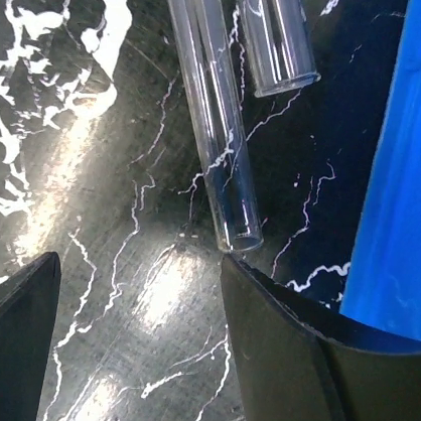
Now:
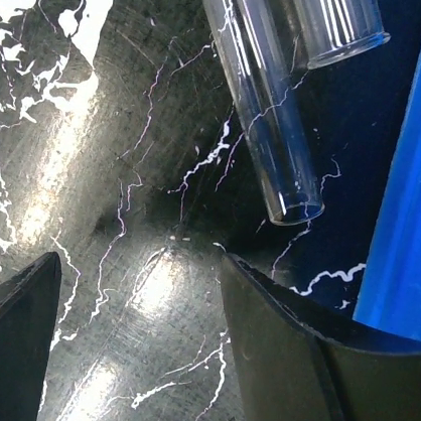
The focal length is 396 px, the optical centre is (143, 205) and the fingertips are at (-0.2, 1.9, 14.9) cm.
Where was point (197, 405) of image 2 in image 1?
[204, 394]
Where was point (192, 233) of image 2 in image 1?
[200, 230]
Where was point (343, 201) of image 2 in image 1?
[338, 202]
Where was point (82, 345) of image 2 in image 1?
[95, 338]
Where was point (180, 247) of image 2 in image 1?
[189, 243]
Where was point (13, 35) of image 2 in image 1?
[41, 51]
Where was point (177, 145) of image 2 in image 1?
[187, 150]
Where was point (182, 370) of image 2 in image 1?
[190, 360]
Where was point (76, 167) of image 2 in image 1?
[94, 170]
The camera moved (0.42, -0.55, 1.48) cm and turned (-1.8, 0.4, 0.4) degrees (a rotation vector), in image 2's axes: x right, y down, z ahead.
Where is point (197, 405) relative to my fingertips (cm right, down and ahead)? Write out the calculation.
In image 1: (204, 394)
Lens distortion: small
Without the rotation = (204, 394) rotated by (1.8, -0.4, -0.4) degrees = (202, 378)
Disparity in y = 378 - 405 = -27 px
Pixels from centre = 378 - 205 = 173 px
Depth = (focal length × move down - pixels from centre × move ahead) / disparity = (396 × (-0.55) - 173 × 1.48) / (-27) = (-217.8 - 256.04) / (-27) = -473.84 / (-27) = 17.5 cm
Right of the camera = (x - centre x) × depth / focal length = (197 - 143) × 17.5 / 396 = 2.4 cm
Down from the camera = (y - centre y) × depth / focal length = (405 - 205) × 17.5 / 396 = 8.8 cm
Offset = (right, down, depth) - fingertips = (2.4, 8.8, 17.5) - (-0.2, 1.9, 14.9) = (2.6, 6.9, 2.6) cm
Is that point where the fingertips would close? no
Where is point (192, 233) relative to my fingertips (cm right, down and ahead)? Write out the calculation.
In image 1: (200, 230)
Lens distortion: small
Without the rotation = (200, 230) rotated by (1.8, -0.4, -0.4) degrees = (197, 217)
Disparity in y = 217 - 233 = -16 px
Pixels from centre = 217 - 205 = 12 px
Depth = (focal length × move down - pixels from centre × move ahead) / disparity = (396 × (-0.55) - 12 × 1.48) / (-16) = (-217.8 - 17.76) / (-16) = -235.56 / (-16) = 14.7 cm
Right of the camera = (x - centre x) × depth / focal length = (192 - 143) × 14.7 / 396 = 1.8 cm
Down from the camera = (y - centre y) × depth / focal length = (233 - 205) × 14.7 / 396 = 1.0 cm
Offset = (right, down, depth) - fingertips = (1.8, 1.0, 14.7) - (-0.2, 1.9, 14.9) = (2.0, -0.9, -0.2) cm
Is that point where the fingertips would close? maybe
